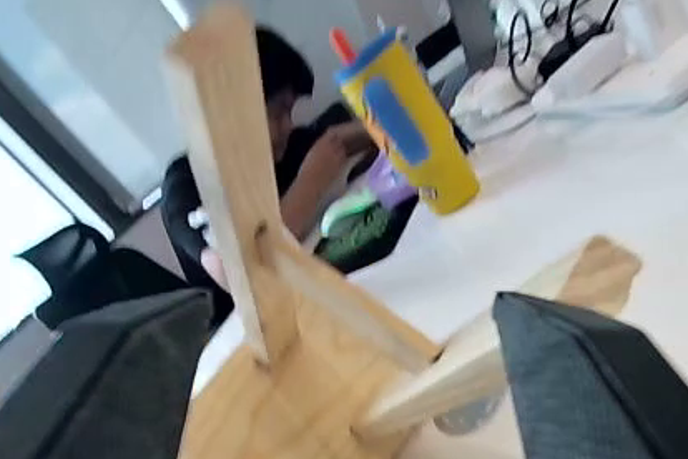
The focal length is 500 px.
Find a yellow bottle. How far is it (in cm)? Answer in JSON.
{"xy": [386, 90], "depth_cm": 53.6}
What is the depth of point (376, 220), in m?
0.784
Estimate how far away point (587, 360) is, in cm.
6.8
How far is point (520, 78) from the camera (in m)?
0.748
